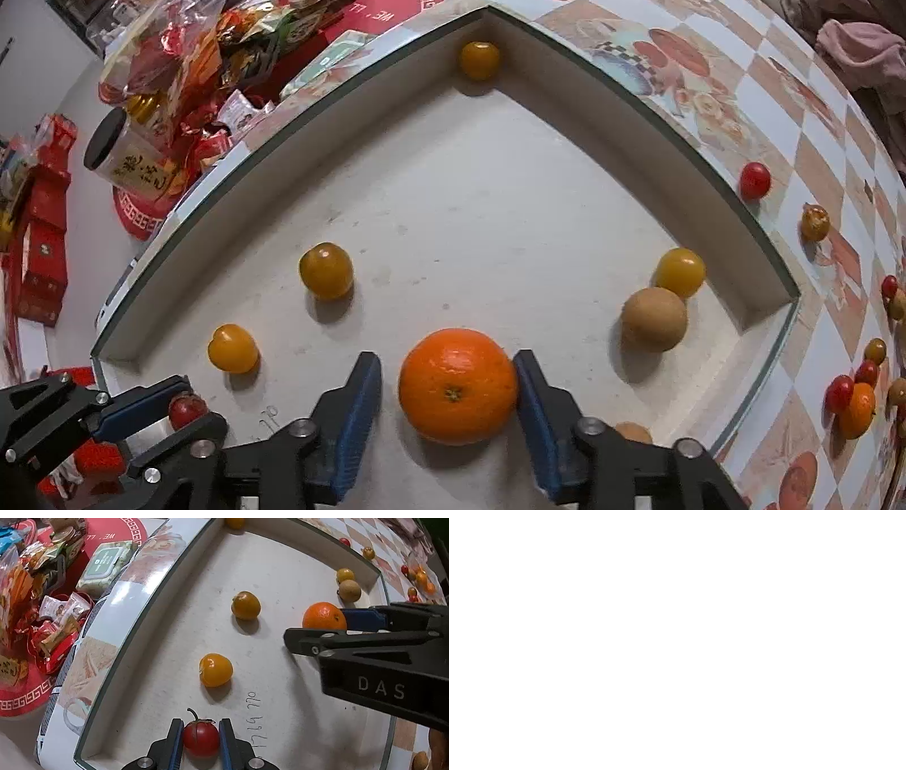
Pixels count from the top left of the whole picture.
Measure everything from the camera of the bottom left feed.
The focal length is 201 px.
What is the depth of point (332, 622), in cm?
12.0
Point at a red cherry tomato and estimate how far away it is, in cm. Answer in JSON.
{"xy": [201, 740], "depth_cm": 11.0}
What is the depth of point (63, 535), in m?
0.355
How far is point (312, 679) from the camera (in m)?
0.141
